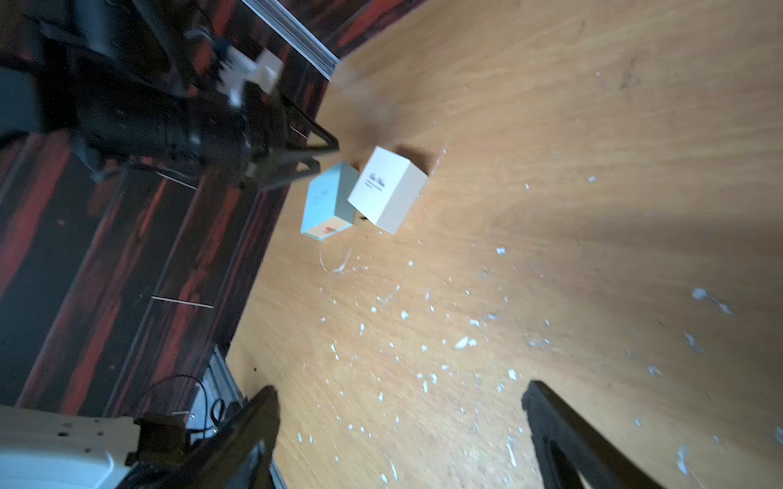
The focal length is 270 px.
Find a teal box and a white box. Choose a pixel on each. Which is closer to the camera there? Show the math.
Teal box: pixel (330, 212), depth ≈ 39.9 cm
White box: pixel (390, 184), depth ≈ 31.6 cm
Compare the depths: 31.6 < 39.9
Closer to the camera: white box
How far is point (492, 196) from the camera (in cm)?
25.8
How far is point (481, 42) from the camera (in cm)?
33.6
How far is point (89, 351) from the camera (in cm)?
52.5
